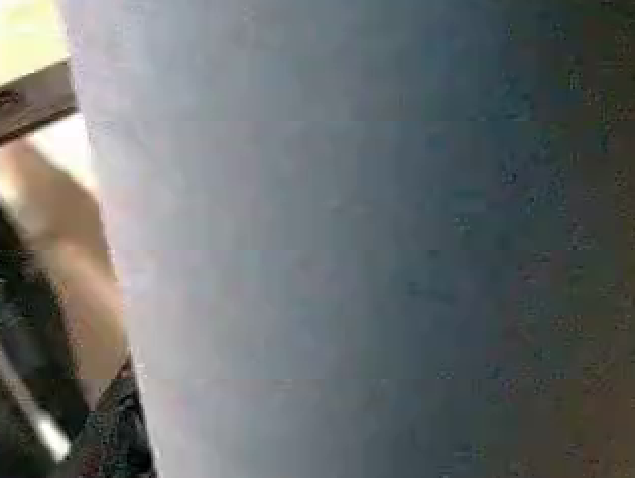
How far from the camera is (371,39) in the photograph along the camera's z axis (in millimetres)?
38

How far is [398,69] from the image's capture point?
3.8 cm

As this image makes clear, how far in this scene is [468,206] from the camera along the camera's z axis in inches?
1.63

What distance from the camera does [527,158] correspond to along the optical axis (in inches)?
1.57

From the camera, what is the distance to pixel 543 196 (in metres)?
0.041

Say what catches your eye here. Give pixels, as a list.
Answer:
- leg [353,236]

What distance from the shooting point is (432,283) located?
0.146 feet

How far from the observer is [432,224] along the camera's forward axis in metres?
0.042

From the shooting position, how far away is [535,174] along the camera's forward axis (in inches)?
1.59

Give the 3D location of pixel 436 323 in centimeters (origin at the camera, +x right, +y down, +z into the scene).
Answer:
(0.7, 0.5, 4.6)

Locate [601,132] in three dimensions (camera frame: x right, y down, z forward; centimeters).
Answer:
(1.4, -0.5, 3.9)
